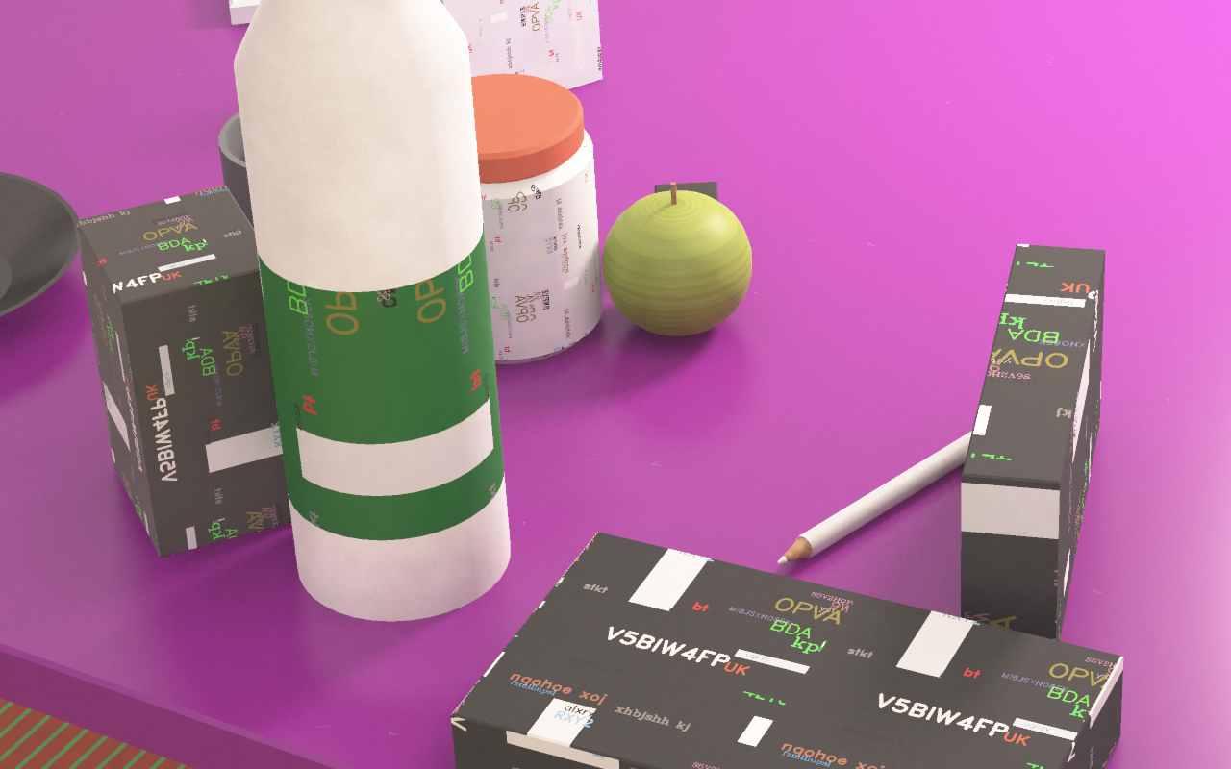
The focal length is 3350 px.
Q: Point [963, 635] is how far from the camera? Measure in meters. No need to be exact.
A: 1.3 metres.
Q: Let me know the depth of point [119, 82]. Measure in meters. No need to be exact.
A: 1.8 metres.
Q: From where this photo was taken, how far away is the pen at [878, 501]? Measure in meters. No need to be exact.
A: 1.4 metres.
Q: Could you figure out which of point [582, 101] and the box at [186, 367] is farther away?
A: Point [582, 101].
